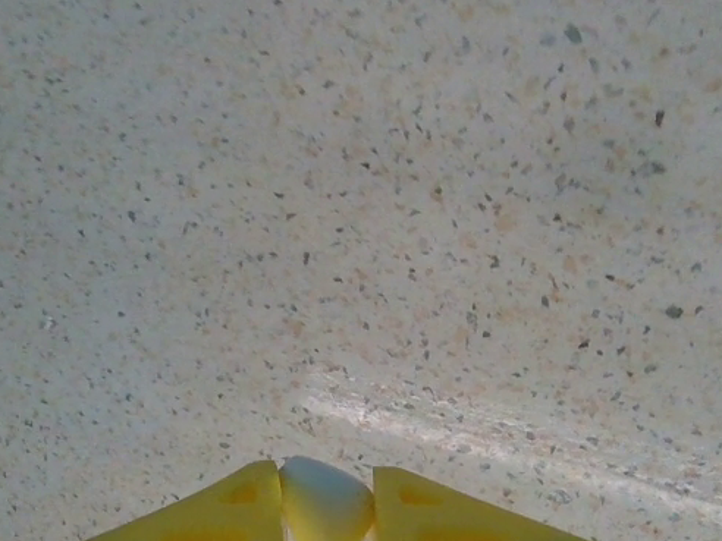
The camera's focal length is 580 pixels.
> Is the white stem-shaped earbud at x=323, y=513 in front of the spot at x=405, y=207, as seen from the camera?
yep
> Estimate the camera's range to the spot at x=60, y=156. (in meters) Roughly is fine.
It's about 0.22 meters away.
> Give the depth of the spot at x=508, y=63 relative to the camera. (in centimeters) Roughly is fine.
Close to 15 centimeters.
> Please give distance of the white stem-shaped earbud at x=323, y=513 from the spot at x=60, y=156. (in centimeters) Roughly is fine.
Around 19 centimeters.
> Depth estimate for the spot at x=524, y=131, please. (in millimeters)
156 millimeters from the camera.
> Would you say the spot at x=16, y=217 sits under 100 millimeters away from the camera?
nope
